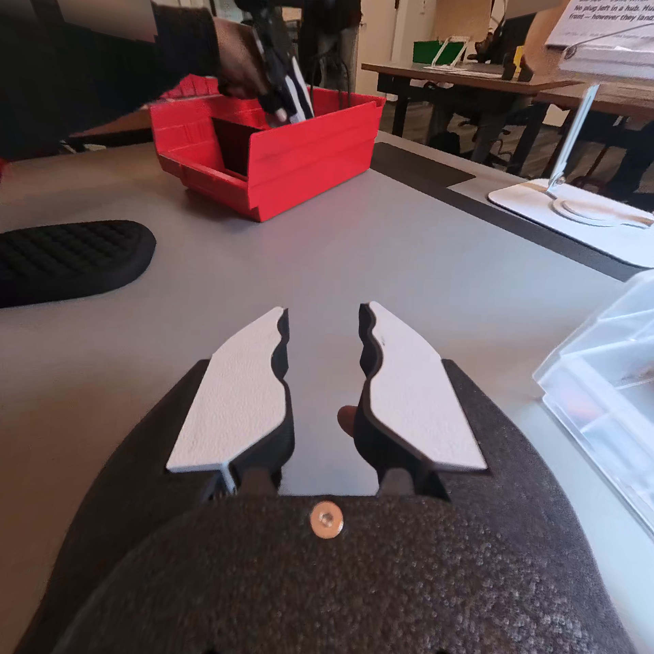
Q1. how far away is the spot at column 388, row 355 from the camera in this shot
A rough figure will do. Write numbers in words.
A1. nine centimetres

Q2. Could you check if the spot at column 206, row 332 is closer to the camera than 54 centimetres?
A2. yep

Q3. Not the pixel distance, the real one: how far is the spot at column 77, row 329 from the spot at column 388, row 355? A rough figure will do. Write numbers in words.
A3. twenty-eight centimetres

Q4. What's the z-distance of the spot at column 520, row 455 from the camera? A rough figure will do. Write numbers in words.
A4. six centimetres

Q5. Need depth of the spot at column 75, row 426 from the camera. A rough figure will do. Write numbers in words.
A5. eighteen centimetres

